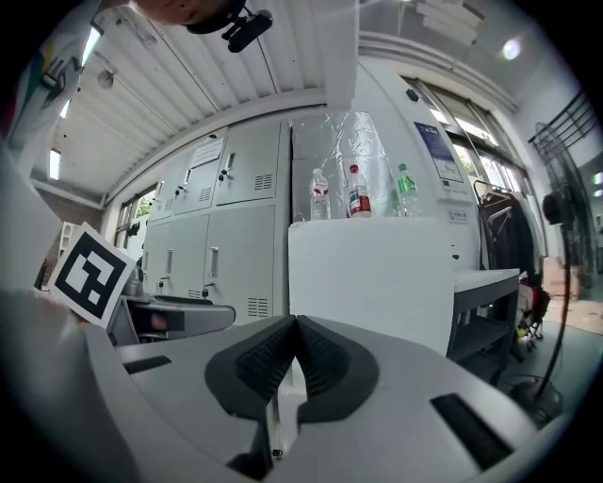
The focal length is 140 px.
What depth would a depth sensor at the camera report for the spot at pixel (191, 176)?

approximately 0.60 m

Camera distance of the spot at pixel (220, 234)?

approximately 0.50 m

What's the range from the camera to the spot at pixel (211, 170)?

approximately 0.57 m

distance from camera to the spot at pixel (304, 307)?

approximately 0.36 m

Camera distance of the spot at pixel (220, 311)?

approximately 0.13 m

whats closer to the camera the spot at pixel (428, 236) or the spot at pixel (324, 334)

the spot at pixel (324, 334)

